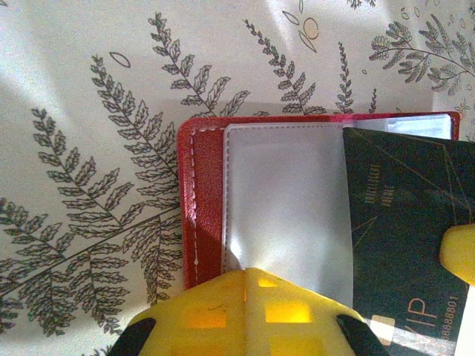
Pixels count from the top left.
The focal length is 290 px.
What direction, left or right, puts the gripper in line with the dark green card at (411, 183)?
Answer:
right
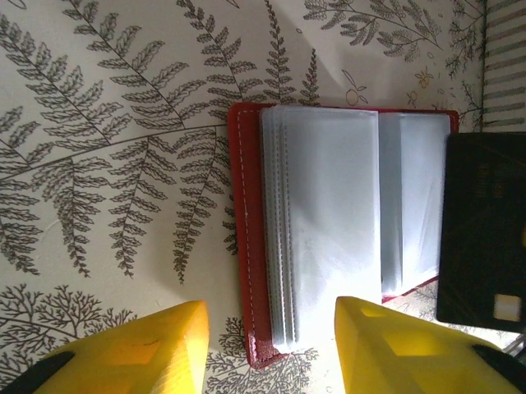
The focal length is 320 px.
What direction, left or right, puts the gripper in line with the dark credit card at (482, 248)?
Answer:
right
